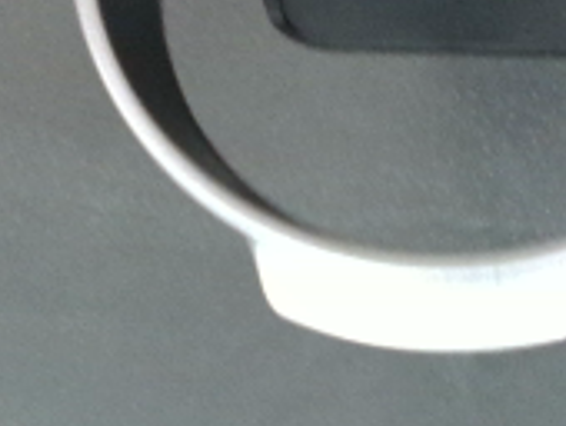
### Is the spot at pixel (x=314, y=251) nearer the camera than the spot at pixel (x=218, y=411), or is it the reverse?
The spot at pixel (x=314, y=251)

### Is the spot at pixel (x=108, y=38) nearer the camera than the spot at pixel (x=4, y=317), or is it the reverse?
The spot at pixel (x=108, y=38)

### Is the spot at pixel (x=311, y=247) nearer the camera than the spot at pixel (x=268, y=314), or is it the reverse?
The spot at pixel (x=311, y=247)

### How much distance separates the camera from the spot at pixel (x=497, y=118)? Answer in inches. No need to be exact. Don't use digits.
Sixteen inches

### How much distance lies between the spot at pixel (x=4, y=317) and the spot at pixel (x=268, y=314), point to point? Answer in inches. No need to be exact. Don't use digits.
Four inches

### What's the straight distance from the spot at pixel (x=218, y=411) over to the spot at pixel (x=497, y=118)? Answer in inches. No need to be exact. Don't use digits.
Six inches

